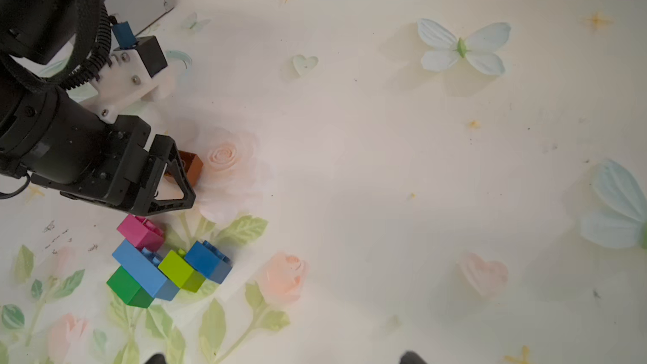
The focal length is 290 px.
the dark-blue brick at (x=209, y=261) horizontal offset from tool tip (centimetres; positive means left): +7
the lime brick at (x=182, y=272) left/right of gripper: left
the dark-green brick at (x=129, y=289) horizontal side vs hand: left
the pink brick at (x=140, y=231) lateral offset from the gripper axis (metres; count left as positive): +0.14
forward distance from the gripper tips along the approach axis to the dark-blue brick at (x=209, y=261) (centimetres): 15
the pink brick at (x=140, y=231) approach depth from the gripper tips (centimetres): 18
